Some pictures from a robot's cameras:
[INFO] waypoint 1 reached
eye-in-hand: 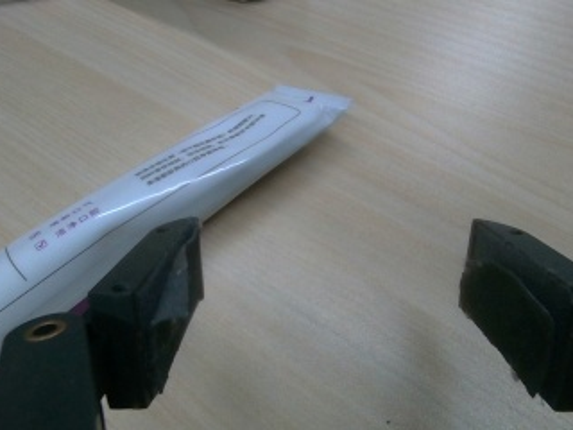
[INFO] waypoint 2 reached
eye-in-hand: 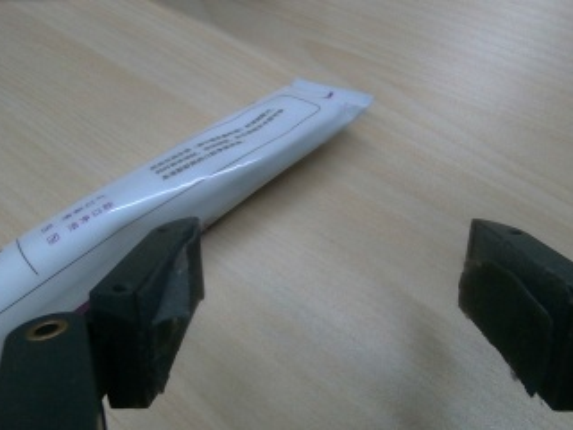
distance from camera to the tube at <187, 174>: 124 mm
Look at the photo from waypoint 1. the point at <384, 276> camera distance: 136 mm
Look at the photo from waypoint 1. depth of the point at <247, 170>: 138 mm
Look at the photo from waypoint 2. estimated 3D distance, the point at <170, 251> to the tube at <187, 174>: 53 mm
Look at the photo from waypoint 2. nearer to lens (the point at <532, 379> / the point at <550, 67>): the point at <532, 379>
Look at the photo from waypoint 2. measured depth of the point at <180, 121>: 174 mm
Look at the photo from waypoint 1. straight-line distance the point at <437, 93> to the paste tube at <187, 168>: 123 mm
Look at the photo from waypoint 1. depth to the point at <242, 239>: 147 mm
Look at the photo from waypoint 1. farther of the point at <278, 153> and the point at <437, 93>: the point at <437, 93>
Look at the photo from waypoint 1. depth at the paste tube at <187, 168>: 132 mm
